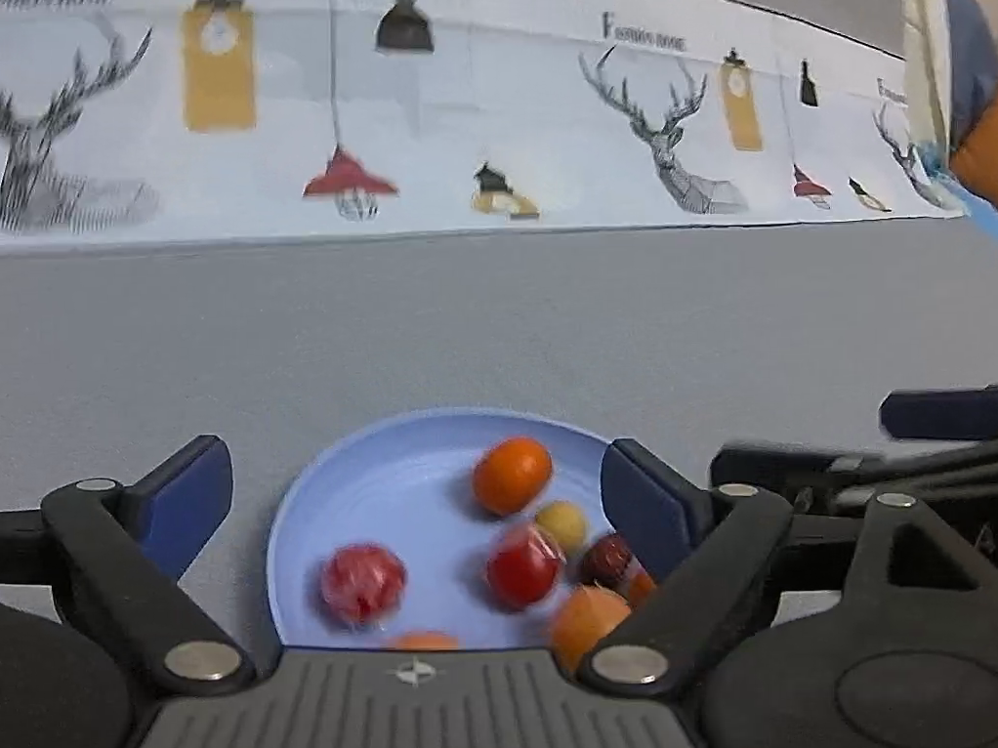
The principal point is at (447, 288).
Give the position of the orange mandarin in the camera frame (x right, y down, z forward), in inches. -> (1.6, 3.4, 12.2)
